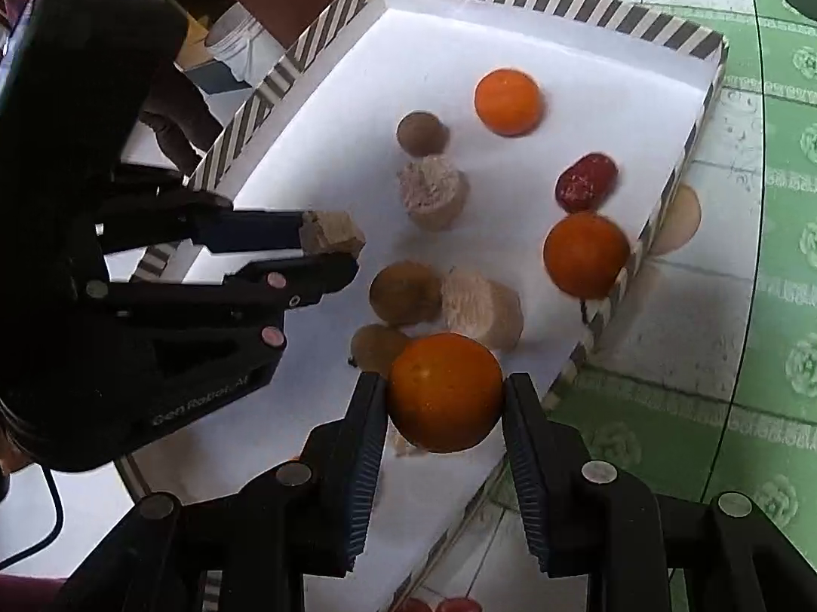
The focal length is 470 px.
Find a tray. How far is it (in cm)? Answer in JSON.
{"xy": [627, 75], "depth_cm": 19.8}
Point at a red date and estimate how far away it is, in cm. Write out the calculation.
Position in the image: (589, 181)
Edge pixels: (570, 166), (604, 200)
Span in the image = sqrt((604 - 570)^2 + (200 - 166)^2) = 48 px
True span: about 1.9 cm
Depth = focal length * true span / span in the image = 470 * 1.9 / 48 = 18.6 cm
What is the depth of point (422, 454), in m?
0.174
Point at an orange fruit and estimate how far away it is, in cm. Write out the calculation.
Position in the image: (447, 381)
Edge pixels: (445, 332), (445, 452)
Span in the image = 452 - 332 = 120 px
True span: about 3.1 cm
Depth = focal length * true span / span in the image = 470 * 3.1 / 120 = 12.1 cm
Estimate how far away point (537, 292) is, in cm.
17.9
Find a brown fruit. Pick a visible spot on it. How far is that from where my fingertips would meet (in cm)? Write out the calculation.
Where the fingertips would meet: at (444, 394), depth: about 12.9 cm
Brown fruit: at (405, 293), depth: about 18.0 cm
Forward = object depth - fingertip depth = 18.0 - 12.9 = 5.1 cm
Right of the fingertips: about -1.5 cm
Down from the fingertips: about -2.6 cm
Total distance = sqrt(forward^2 + right^2 + down^2) = sqrt(5.1^2 + (-1.5)^2 + (-2.6)^2) = 5.9 cm
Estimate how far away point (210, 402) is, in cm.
10.7
